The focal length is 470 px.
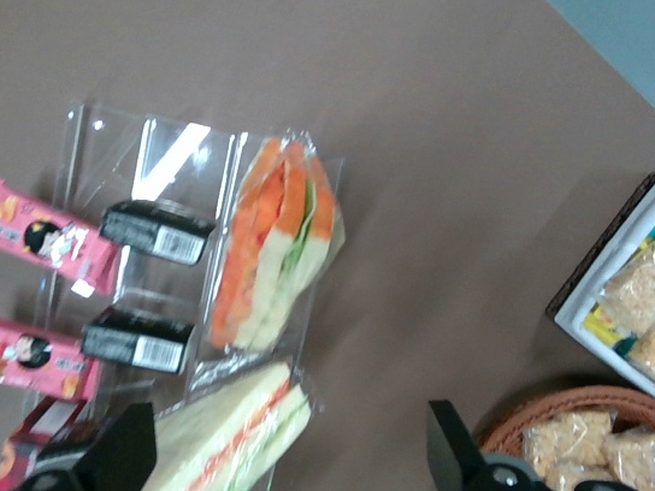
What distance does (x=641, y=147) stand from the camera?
1.682 feet

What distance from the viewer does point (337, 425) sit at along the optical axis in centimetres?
51.9

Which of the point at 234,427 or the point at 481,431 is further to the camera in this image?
the point at 481,431

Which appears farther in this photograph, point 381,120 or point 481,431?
point 481,431

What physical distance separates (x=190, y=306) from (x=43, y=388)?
0.483 feet

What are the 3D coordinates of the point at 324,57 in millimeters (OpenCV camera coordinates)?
(-3, -189, 463)

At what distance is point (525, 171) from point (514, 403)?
0.881ft

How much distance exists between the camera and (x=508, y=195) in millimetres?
504

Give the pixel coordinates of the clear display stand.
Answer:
(164, 151)

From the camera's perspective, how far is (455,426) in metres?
0.119

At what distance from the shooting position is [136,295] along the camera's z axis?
0.469 m

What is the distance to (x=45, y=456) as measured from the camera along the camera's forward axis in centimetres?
34.4

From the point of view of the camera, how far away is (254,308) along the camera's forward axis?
28.7cm

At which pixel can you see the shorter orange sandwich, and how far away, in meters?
[277,241], 0.232 meters

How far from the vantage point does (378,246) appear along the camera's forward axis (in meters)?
0.496

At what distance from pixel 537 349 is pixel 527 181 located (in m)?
0.194

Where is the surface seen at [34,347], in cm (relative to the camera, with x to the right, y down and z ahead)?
(-25.9, 9.0, 40.5)

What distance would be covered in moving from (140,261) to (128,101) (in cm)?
15.7

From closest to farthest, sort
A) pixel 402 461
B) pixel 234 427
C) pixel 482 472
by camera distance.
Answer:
1. pixel 482 472
2. pixel 234 427
3. pixel 402 461
